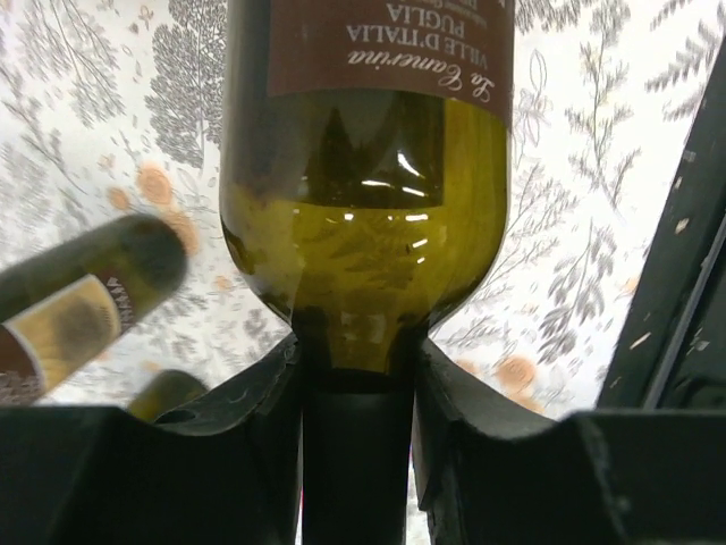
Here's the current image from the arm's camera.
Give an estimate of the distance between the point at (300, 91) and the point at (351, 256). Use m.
0.033

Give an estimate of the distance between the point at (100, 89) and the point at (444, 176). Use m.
0.324

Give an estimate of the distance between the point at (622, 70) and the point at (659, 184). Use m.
0.068

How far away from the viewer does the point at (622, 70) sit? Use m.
0.234

